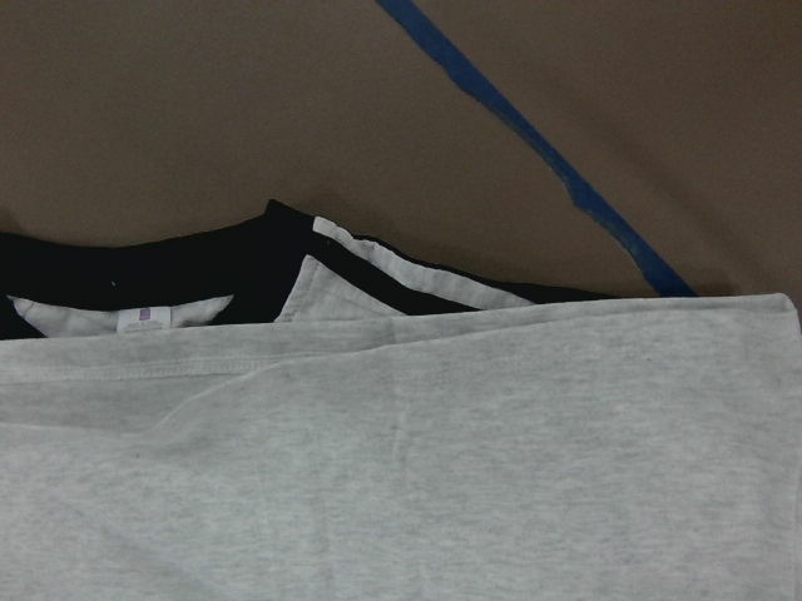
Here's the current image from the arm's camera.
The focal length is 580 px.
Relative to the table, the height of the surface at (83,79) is 0 in.
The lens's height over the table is 9 in.
